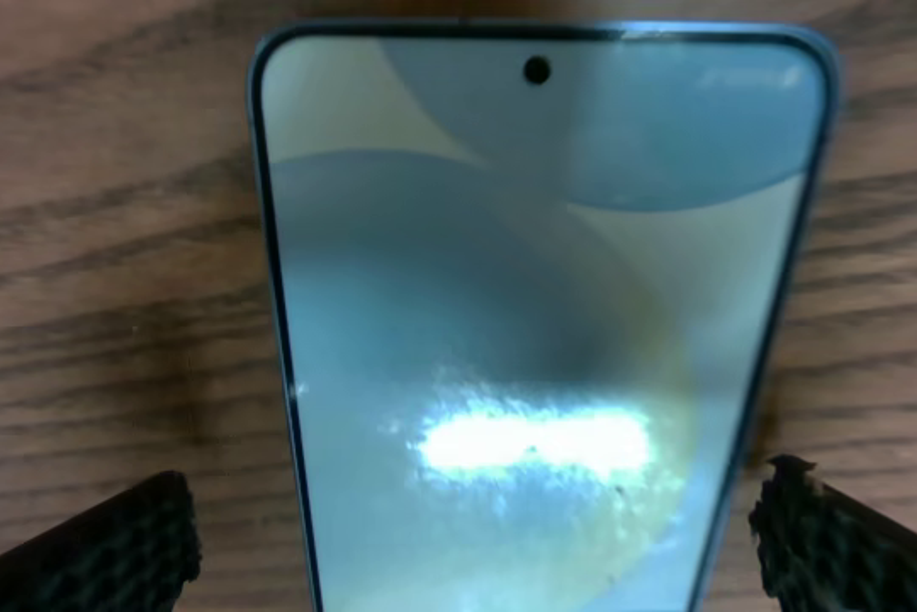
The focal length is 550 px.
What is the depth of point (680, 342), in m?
0.083
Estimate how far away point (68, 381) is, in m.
0.101
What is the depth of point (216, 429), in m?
0.104
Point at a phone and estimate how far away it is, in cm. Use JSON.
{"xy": [535, 181], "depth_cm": 7.4}
